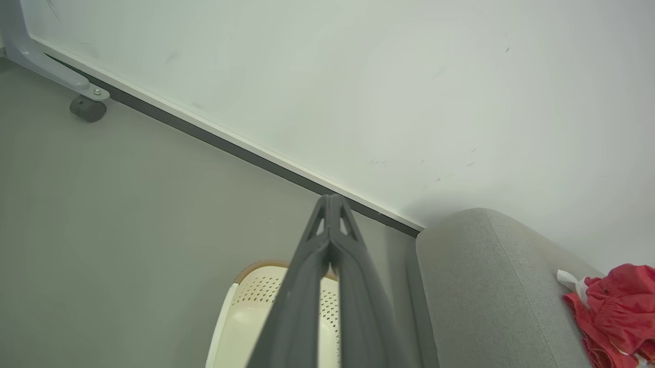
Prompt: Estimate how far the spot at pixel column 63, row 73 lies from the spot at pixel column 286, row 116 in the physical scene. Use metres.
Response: approx. 0.518 metres

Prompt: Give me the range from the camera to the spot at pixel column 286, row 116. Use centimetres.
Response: approx. 65.0 centimetres

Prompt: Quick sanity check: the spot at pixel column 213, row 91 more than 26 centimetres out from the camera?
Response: yes

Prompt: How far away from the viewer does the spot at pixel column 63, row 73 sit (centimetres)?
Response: approx. 51.8 centimetres

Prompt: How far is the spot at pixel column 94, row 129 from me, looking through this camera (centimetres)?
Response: approx. 56.7 centimetres

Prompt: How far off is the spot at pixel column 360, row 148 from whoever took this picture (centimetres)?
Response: approx. 70.3 centimetres

